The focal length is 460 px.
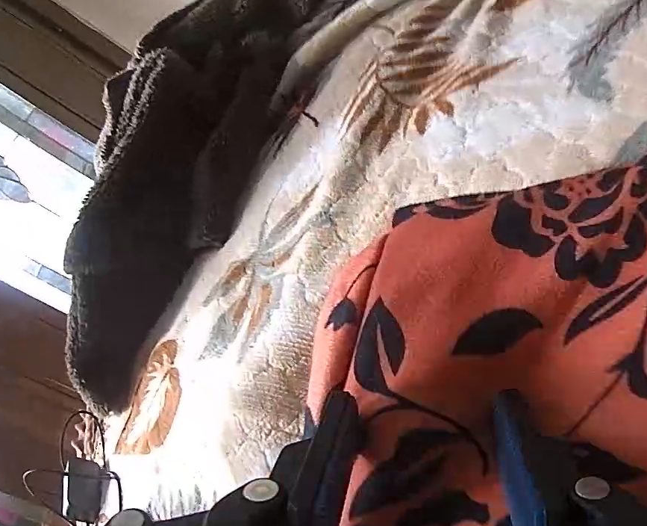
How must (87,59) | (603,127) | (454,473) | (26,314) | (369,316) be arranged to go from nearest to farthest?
(454,473)
(369,316)
(603,127)
(26,314)
(87,59)

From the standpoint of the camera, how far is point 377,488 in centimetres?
10.7

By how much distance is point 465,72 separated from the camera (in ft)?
0.881

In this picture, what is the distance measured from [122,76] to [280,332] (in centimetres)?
41.0

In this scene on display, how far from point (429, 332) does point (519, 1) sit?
0.285 meters

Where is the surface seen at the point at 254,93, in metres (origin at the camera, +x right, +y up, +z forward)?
(-0.075, 0.170, 0.439)

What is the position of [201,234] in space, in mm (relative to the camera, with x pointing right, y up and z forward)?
(-117, 27, 426)

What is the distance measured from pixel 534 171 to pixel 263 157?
0.297 metres

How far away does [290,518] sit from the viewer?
0.243 ft

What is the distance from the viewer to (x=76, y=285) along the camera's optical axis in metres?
0.431

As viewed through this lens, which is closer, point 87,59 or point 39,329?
point 39,329

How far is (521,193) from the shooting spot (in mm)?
131

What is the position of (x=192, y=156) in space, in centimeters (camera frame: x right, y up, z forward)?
(-13.5, 10.5, 44.0)

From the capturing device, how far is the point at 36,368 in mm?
803

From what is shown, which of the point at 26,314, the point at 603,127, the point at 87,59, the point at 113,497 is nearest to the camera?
the point at 603,127

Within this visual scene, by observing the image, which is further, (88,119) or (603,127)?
(88,119)

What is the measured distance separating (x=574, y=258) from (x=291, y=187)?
268 mm

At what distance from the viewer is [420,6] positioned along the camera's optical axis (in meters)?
0.350

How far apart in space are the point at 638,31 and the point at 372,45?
0.785ft

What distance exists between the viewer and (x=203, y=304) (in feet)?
1.302

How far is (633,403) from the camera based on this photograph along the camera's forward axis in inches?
3.19

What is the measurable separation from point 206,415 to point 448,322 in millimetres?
233

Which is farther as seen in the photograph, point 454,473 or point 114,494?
point 114,494
